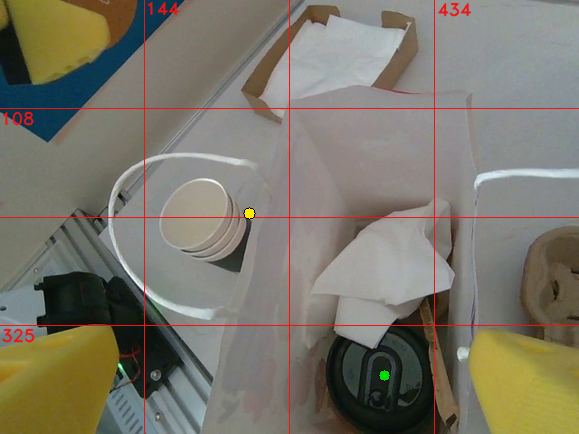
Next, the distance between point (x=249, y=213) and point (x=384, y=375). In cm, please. 33.1
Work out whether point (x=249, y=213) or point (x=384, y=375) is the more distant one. point (x=249, y=213)
